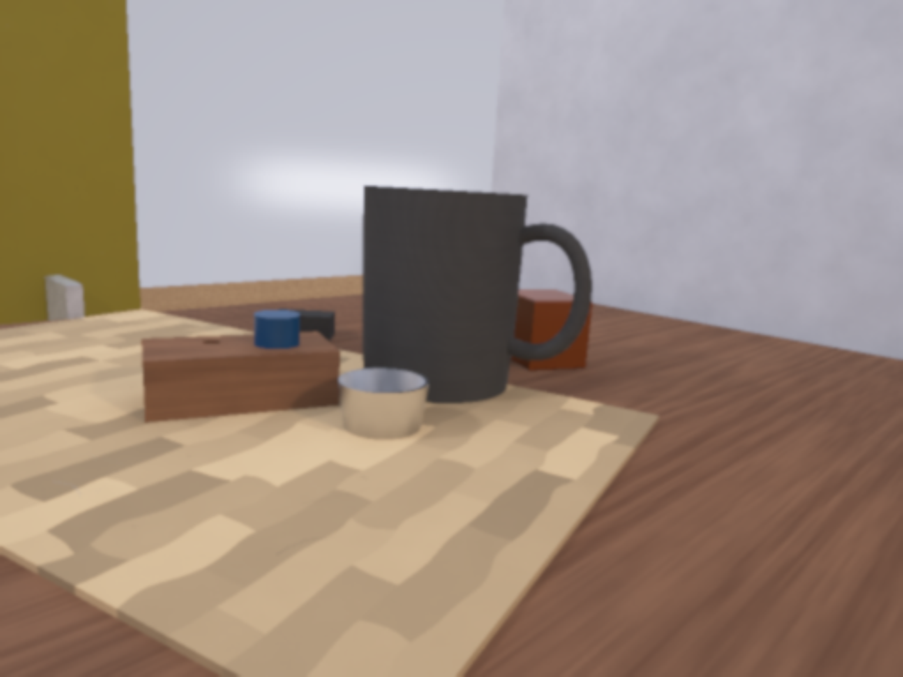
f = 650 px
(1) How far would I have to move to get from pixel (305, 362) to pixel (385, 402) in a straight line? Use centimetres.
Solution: 6.0 cm
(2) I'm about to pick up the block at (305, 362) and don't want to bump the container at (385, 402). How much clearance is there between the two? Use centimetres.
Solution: 1.5 cm
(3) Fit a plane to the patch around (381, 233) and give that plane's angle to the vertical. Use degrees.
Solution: 1°
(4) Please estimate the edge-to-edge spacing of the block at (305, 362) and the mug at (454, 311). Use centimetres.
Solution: 2.4 cm
